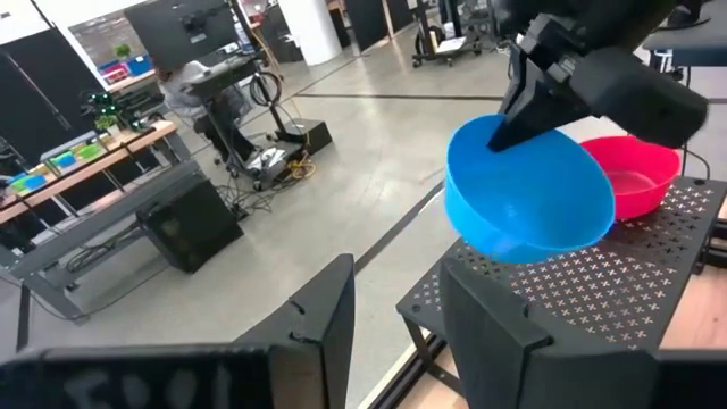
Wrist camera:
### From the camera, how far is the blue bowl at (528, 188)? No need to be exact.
Approx. 1 foot

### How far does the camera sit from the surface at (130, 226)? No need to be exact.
Approx. 9 feet

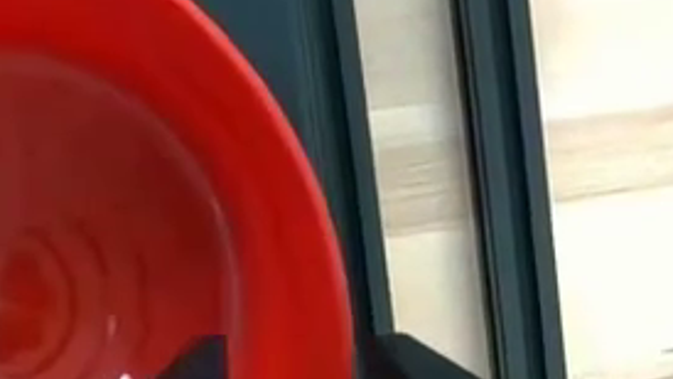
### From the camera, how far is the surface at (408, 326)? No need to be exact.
Approx. 1 foot

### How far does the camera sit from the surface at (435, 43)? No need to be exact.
Approx. 1 foot

